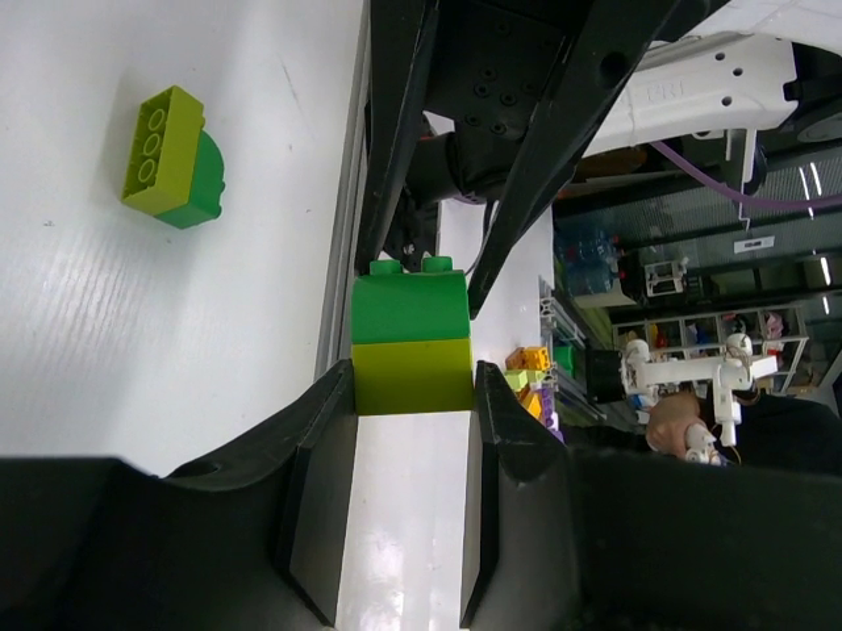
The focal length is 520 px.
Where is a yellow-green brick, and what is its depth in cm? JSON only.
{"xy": [165, 147], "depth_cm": 26.6}
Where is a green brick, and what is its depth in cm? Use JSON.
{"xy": [396, 308], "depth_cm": 13.9}
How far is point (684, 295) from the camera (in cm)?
518.3
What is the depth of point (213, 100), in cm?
33.8
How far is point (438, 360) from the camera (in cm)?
13.6
